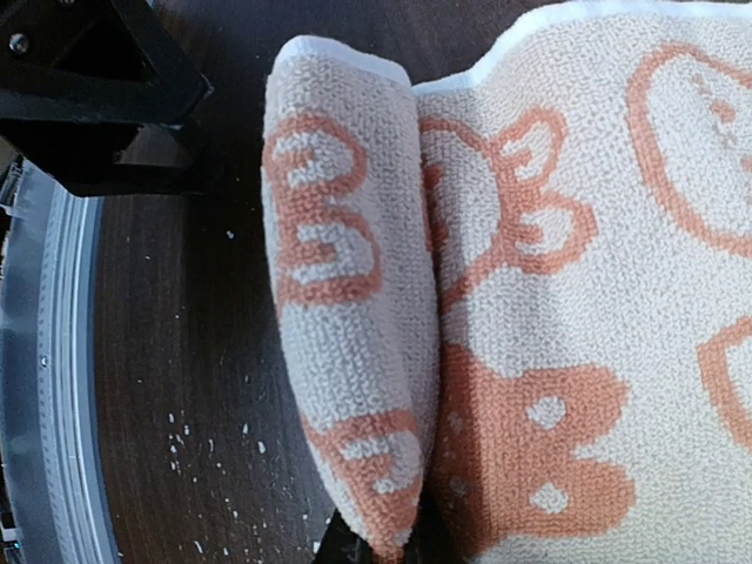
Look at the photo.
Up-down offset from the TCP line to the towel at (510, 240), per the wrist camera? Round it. 0.06 m up.
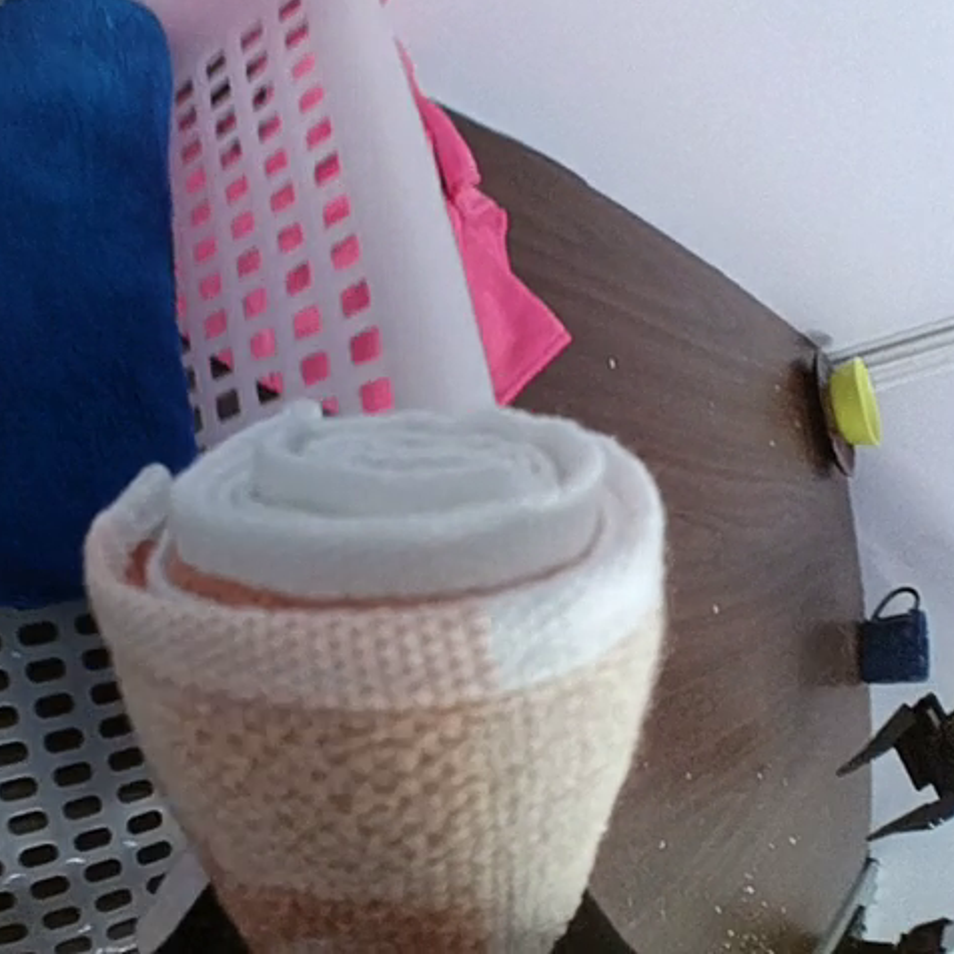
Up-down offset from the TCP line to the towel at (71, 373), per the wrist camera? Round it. 0.06 m up.
